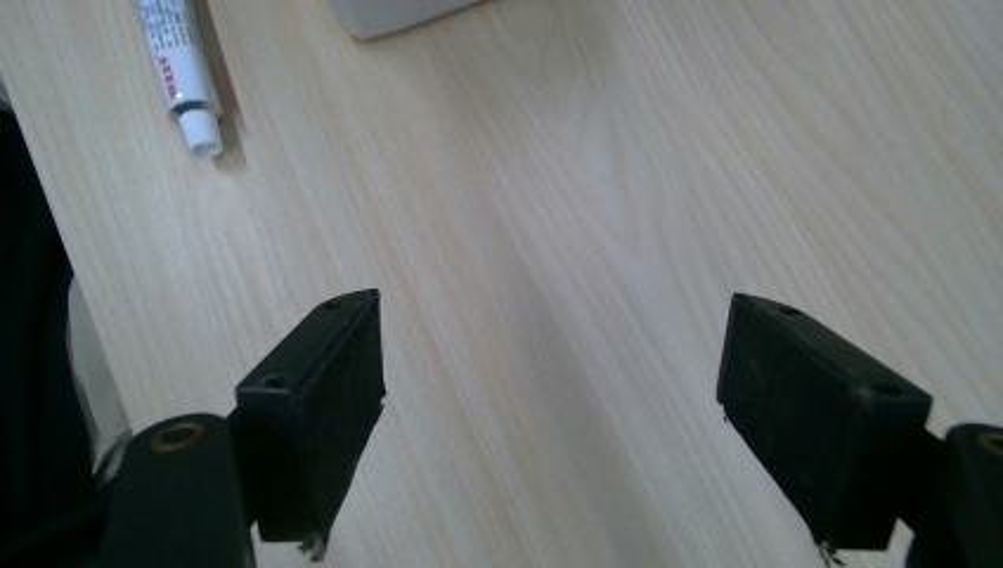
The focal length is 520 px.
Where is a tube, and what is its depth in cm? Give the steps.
Location: (185, 88)
Opposite edges: (158, 83), (206, 69)
Span in pixels = √((206 - 158)² + (83 - 69)²) = 50 px
True span ≈ 2.1 cm
Depth = focal length × true span / span in pixels = 520 × 2.1 / 50 = 21.8 cm
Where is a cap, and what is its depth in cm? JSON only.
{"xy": [199, 126], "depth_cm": 22.4}
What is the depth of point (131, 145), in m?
0.238
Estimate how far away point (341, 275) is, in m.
0.235
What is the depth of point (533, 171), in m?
0.248
